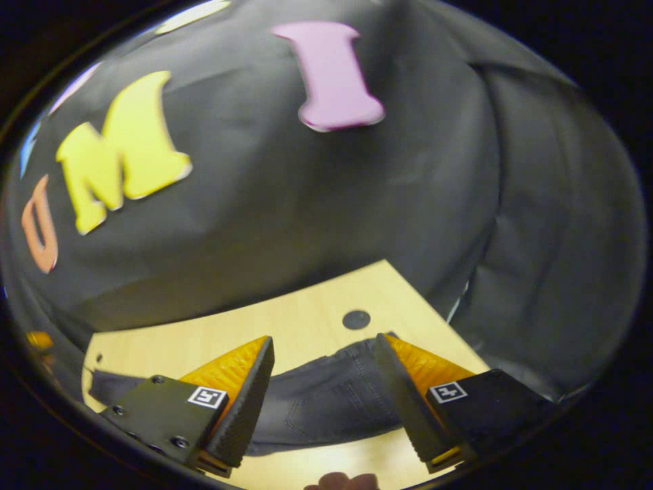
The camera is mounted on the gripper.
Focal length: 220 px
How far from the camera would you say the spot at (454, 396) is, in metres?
0.053 metres
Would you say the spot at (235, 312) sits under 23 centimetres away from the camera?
No
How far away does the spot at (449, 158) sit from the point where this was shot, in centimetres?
46.9 centimetres
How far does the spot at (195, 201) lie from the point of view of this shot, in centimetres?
35.8 centimetres
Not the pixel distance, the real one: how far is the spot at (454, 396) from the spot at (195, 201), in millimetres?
455 millimetres
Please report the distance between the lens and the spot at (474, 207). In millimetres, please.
535 millimetres
